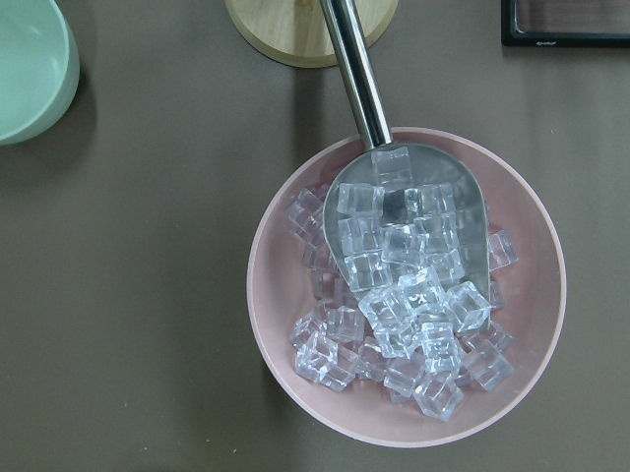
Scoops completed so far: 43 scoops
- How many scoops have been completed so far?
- 43 scoops
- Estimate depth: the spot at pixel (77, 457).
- 37 centimetres
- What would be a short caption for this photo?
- Scooping clear cubes from a pink bowl
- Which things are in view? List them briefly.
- Pink bowl, metal scoop, clear cubes, pale green container, round wooden piece, dark-edged object
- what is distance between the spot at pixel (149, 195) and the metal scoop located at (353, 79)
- 21 centimetres
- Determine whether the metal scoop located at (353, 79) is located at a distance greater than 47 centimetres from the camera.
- no
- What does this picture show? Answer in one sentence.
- A metal scoop holding clear cubes rests in a pink bowl of more clear cubes on a dark grey surface.
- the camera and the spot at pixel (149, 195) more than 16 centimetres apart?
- yes
